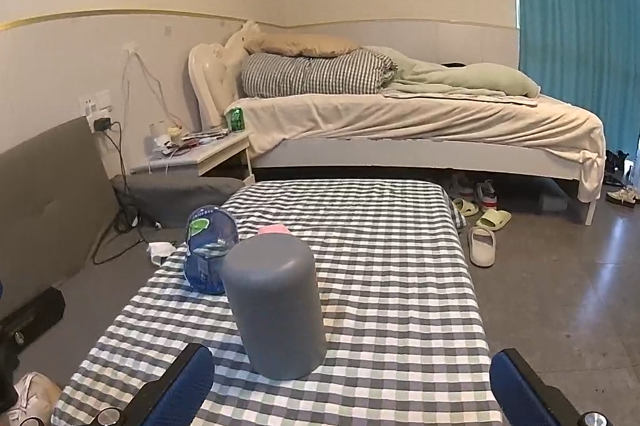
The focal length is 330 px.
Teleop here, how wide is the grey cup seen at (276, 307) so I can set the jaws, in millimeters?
66 millimeters
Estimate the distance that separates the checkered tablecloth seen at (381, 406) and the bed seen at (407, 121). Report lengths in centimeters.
143.9 centimeters
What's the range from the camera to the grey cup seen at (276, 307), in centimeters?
21.7 centimeters
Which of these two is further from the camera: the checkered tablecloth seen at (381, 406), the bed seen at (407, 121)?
the bed
